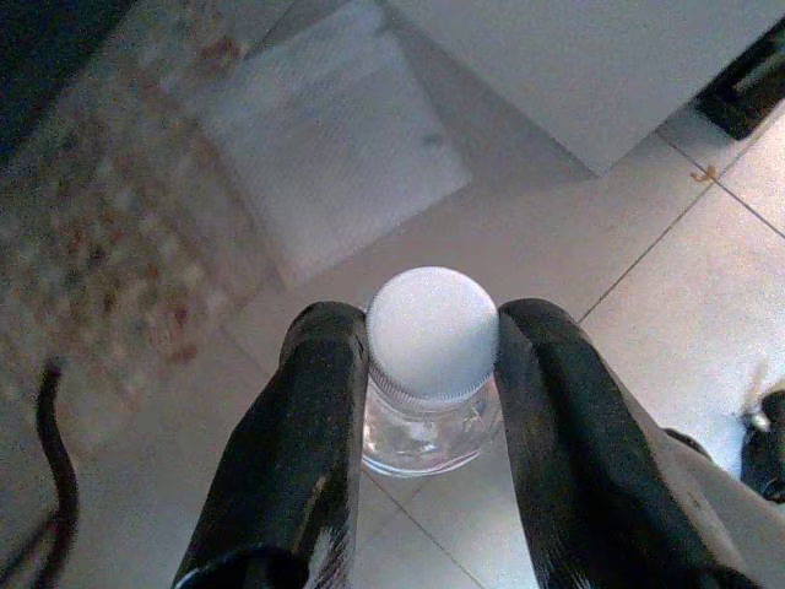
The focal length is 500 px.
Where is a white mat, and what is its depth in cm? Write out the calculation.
Pixel: (330, 134)
Edge pixels: (278, 44), (381, 234)
Span in pixels = sqrt((381 - 278)**2 + (234 - 44)**2) = 216 px
Physical span ~ 30.2 cm
Distance from the camera = focal length * physical span / span in pixels = 500 * 30.2 / 216 = 69.9 cm
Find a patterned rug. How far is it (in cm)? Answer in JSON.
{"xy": [111, 244], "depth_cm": 73.8}
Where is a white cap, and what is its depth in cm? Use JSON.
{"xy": [433, 328], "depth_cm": 9.5}
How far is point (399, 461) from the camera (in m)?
0.123
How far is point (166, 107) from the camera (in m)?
0.729
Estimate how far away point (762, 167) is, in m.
0.621
